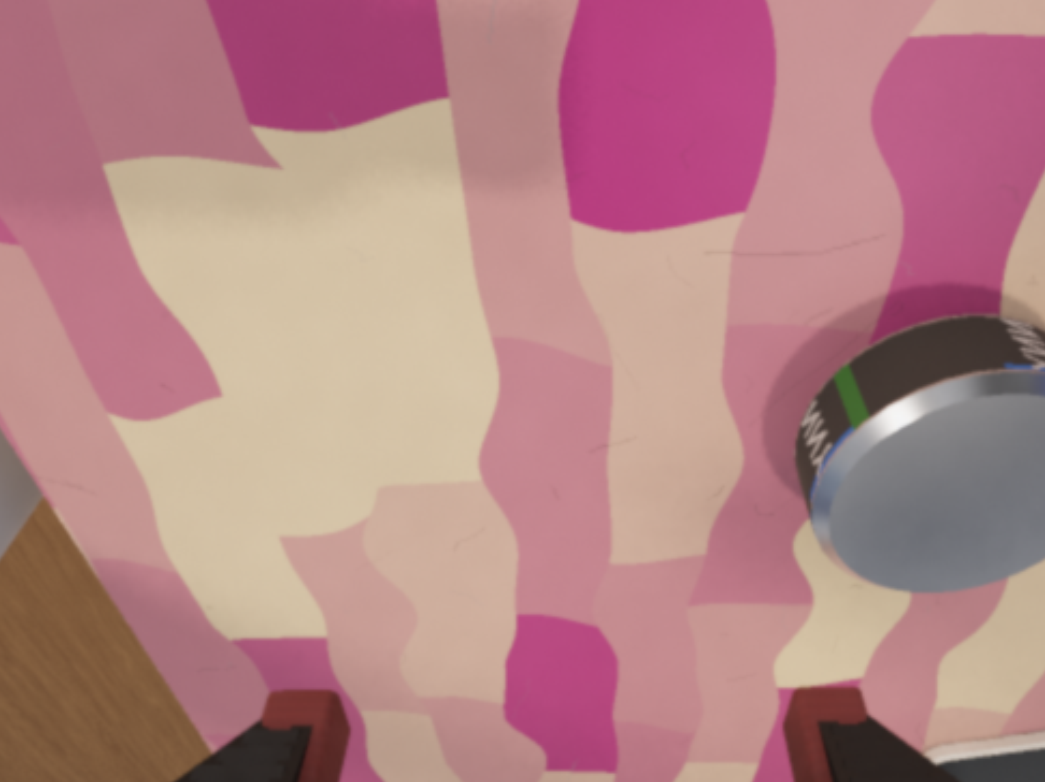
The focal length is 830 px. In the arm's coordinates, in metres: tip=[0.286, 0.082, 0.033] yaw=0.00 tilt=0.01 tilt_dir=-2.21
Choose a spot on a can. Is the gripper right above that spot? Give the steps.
Can: pixel (955, 454)
Spot straight below the gripper: (575, 292)
Gap right in the image ≈ 0.101 m
Gap up in the image ≈ -0.026 m
Image right, in the arm's axes = (cos(yaw), sin(yaw)) = (cos(0.00), sin(0.00)) = (1.000, 0.000)
Image up, in the arm's axes = (-sin(yaw), cos(yaw)) = (0.000, 1.000)
Move = gap right · image right + gap up · image up = 0.101 · (1.000, 0.000) + (-0.026) · (0.000, 1.000) = (0.101, -0.026) m
Goal = tip + move = (0.286, 0.082) + (0.101, -0.026) = (0.387, 0.056) m
Distance to move = √(0.101² + (-0.026)²) = 0.104 m
Lined up (within 0.02 m)? 0.104 ≥ 0.02, so no
